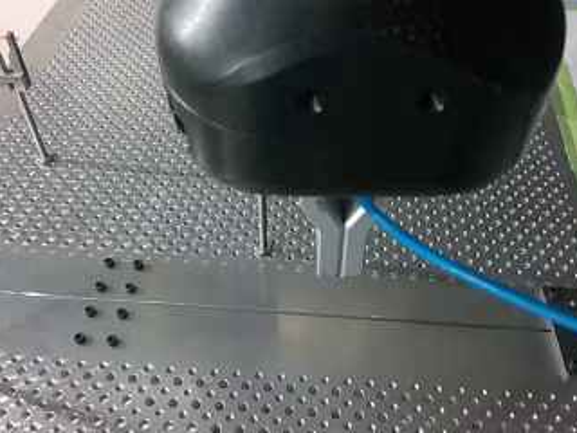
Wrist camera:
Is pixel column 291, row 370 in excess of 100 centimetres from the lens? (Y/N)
N
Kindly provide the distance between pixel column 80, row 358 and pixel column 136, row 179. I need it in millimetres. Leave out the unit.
241
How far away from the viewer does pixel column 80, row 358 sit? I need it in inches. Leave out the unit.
19.8
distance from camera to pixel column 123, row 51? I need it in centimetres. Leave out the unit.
86.5
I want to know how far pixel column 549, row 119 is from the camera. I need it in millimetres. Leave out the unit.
761
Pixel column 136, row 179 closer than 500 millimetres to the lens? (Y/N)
N
